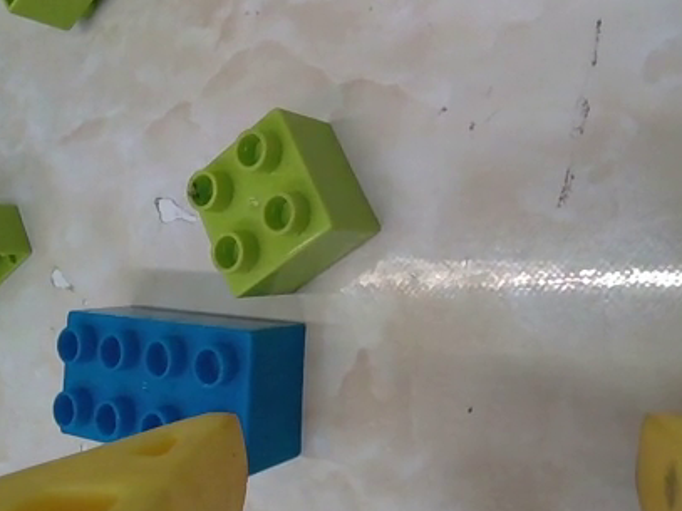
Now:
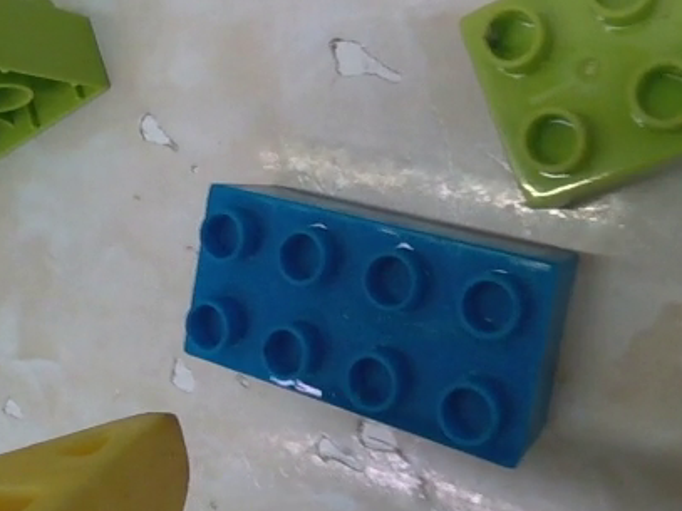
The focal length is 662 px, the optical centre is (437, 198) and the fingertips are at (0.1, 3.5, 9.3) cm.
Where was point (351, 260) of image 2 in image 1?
[142, 349]
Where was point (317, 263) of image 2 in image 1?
[120, 355]
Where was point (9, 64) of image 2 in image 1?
out of view
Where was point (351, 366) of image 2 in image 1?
[142, 421]
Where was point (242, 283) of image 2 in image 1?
[84, 377]
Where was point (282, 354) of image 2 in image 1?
[106, 421]
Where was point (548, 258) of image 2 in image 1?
[259, 329]
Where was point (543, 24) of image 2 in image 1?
[220, 179]
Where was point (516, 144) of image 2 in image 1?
[218, 258]
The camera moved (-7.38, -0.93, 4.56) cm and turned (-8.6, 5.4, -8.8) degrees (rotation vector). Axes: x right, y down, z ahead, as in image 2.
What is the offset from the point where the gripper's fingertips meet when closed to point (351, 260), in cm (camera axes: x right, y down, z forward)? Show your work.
In image 1: (142, 349)
Lens distortion: small
Corrected for the turn = (142, 349) rotated by (8.6, -5.4, 8.8) degrees = (57, 200)
Disparity in x = 57 - 351 = -294 px
Pixels from centre = 57 - 437 = -380 px
Depth = (focal length · move right - pixels from centre · move ahead) / disparity = (662 · (-7.38) - (-380) · 4.56) / (-294) = (-4885.56 - (-1732.8)) / (-294) = -3152.76 / (-294) = 10.7 cm
Right of the camera = (x - centre x) · depth / focal length = (351 - 437) · 10.7 / 662 = -1.4 cm
Down from the camera = (y - centre y) · depth / focal length = (260 - 198) · 10.7 / 662 = 1.0 cm
Offset = (right, down, depth) - fingertips = (-1.4, 1.0, 10.7) - (0.1, 3.5, 9.3) = (-1.5, -2.5, 1.4) cm
Is that point where the fingertips would close? no
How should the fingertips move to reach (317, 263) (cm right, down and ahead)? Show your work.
In image 1: (120, 355)
Lens distortion: small
Corrected for the turn = (120, 355) rotated by (8.6, -5.4, 8.8) degrees = (33, 202)
Disparity in x = 33 - 317 = -284 px
Pixels from centre = 33 - 437 = -404 px
Depth = (focal length · move right - pixels from centre · move ahead) / disparity = (662 · (-7.38) - (-404) · 4.56) / (-284) = (-4885.56 - (-1842.24)) / (-284) = -3043.32 / (-284) = 10.7 cm
Right of the camera = (x - centre x) · depth / focal length = (317 - 437) · 10.7 / 662 = -1.9 cm
Down from the camera = (y - centre y) · depth / focal length = (263 - 198) · 10.7 / 662 = 1.1 cm
Offset = (right, down, depth) - fingertips = (-1.9, 1.1, 10.7) - (0.1, 3.5, 9.3) = (-2.0, -2.4, 1.4) cm
Is that point where the fingertips would close? no
